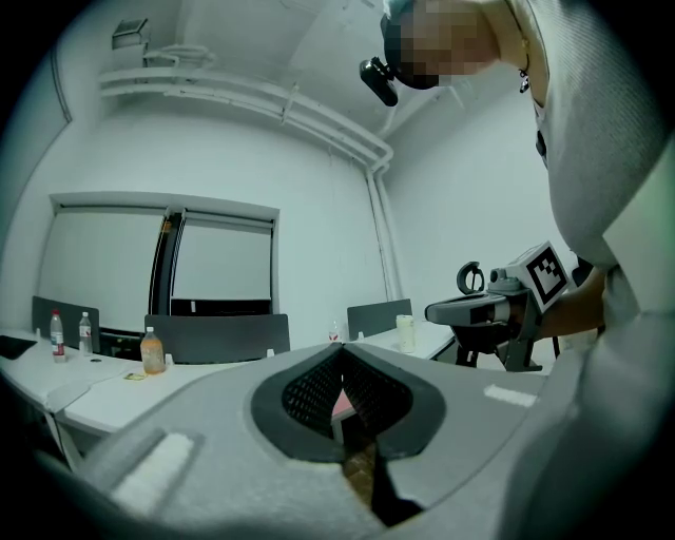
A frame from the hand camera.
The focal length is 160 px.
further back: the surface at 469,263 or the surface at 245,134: The surface at 245,134
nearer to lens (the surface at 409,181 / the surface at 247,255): The surface at 247,255
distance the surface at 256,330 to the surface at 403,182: 2170 mm
